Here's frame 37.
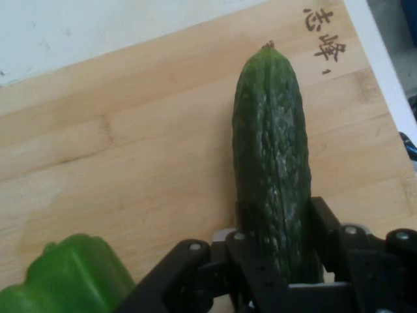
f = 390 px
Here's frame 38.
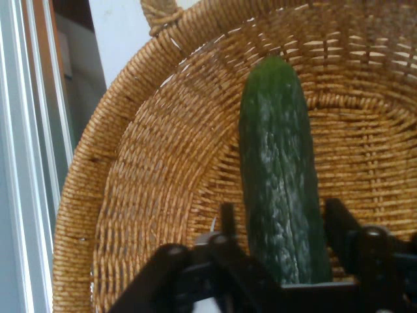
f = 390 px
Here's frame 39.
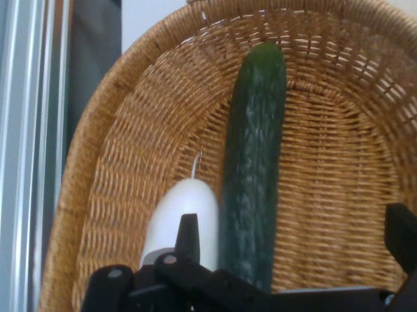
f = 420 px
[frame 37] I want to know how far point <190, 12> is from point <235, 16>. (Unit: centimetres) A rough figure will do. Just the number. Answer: 4
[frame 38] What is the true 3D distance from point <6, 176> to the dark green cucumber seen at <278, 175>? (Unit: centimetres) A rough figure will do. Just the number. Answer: 37
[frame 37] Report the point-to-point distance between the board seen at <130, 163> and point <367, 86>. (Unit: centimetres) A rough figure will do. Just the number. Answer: 14
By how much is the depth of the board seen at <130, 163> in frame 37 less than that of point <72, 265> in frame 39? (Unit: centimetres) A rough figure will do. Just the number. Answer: 6
